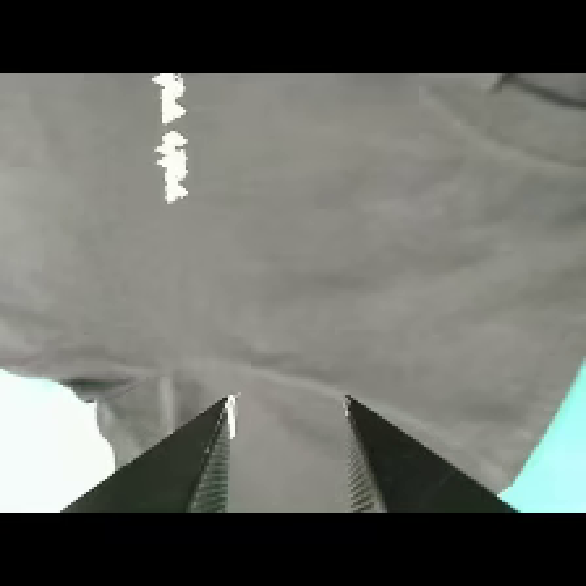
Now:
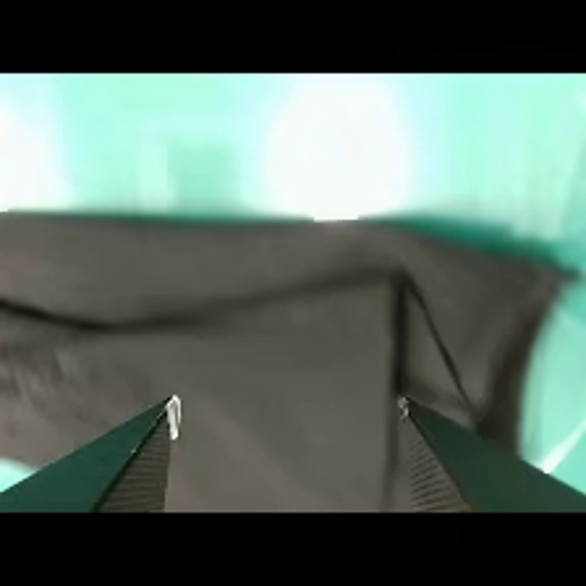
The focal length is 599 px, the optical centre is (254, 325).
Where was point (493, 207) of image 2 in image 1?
out of view
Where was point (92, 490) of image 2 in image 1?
on the gripper
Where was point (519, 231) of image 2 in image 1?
out of view
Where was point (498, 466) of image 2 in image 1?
on the gripper
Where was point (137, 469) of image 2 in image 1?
on the gripper
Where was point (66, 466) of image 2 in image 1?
on the gripper
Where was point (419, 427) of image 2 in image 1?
on the gripper
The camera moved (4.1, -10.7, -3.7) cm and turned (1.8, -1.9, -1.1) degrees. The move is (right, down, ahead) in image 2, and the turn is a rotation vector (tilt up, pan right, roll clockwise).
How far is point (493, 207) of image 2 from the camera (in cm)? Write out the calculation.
In image 1: out of view, so can't triangulate
Depth by eye ≈ 24.3 cm
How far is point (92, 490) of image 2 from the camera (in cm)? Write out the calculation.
In image 1: it moves with the camera, so can't triangulate
Depth by eye ≈ 11.0 cm
